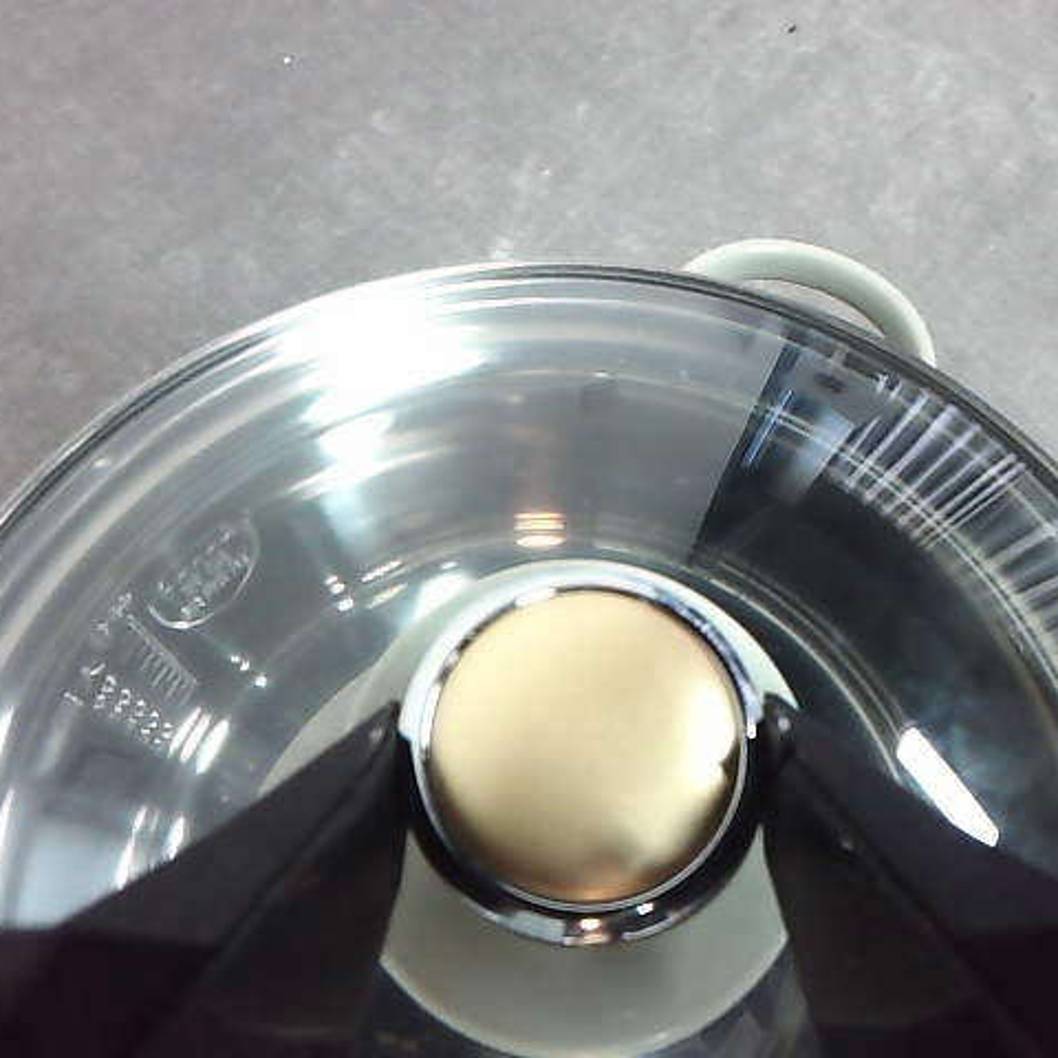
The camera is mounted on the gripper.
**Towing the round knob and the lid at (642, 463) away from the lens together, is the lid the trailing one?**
no

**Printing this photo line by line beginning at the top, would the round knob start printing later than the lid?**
yes

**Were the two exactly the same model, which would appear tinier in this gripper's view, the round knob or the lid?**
the lid

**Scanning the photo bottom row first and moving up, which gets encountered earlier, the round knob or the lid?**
the round knob

